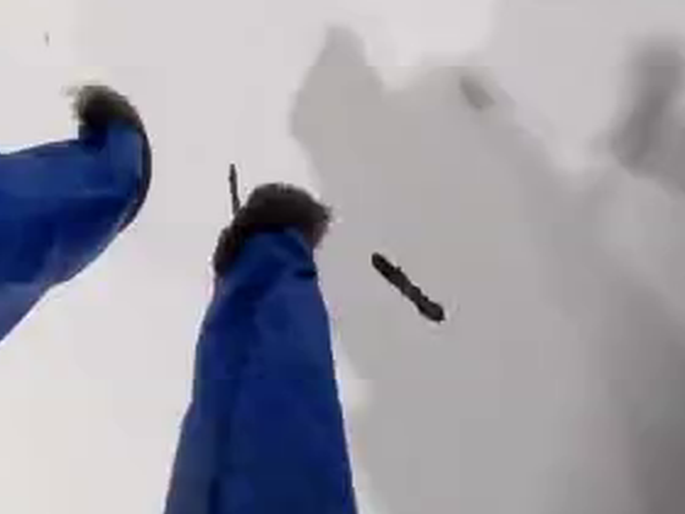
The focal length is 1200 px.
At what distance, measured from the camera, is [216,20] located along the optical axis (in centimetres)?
21.4

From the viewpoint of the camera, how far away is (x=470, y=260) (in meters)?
0.18

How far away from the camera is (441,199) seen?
0.606 ft

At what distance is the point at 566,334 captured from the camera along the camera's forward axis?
0.17 m

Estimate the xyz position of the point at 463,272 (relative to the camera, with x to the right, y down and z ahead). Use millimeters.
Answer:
(18, 2, 183)

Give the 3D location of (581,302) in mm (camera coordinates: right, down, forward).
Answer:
(33, 6, 171)

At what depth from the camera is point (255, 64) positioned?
0.689 ft

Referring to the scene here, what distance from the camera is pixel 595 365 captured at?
17.1 centimetres

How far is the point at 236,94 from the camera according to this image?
214 mm

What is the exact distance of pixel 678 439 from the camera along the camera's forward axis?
165 millimetres

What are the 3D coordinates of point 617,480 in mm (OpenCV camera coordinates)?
(38, 31, 172)

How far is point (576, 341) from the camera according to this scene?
0.17 m
